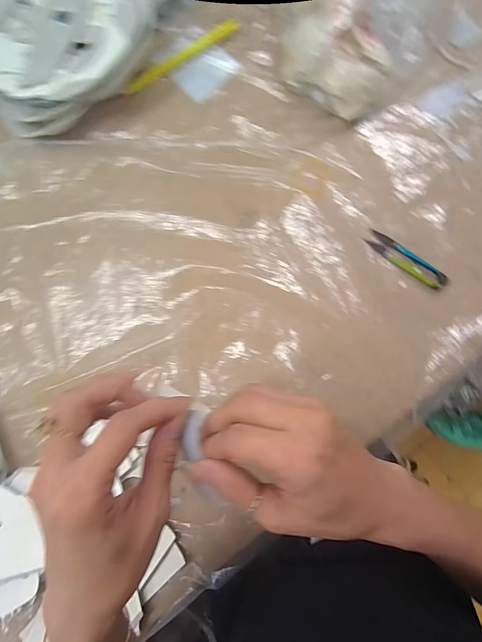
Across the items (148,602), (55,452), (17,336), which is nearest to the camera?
(55,452)

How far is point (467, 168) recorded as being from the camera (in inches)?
14.72

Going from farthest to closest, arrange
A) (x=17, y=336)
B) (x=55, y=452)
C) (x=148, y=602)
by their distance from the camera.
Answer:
(x=17, y=336) → (x=148, y=602) → (x=55, y=452)

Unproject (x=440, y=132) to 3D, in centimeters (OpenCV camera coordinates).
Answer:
(22.7, -21.5, 38.2)

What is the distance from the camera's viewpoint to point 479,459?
996 millimetres

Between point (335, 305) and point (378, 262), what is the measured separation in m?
0.07

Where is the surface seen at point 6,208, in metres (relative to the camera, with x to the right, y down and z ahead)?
(-0.274, -0.131, 0.393)

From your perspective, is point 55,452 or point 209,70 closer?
point 55,452

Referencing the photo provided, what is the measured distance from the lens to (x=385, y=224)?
37.1cm

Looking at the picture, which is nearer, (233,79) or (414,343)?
(414,343)

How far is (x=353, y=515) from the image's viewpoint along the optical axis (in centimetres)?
18.5

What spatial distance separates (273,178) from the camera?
1.273 feet

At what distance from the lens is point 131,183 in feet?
1.24

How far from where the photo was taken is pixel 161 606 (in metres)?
0.35

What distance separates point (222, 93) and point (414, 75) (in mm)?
220

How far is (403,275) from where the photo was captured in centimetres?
36.4

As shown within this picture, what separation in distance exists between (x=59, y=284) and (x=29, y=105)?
213 millimetres

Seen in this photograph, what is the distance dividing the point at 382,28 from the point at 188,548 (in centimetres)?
59.3

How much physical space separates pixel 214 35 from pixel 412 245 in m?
0.35

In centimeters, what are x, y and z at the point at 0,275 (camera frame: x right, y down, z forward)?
(-28.8, -5.4, 40.2)

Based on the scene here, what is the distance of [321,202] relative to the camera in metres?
0.38

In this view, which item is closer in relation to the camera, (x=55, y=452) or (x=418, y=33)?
(x=55, y=452)

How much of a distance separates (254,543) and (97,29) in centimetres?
60.8
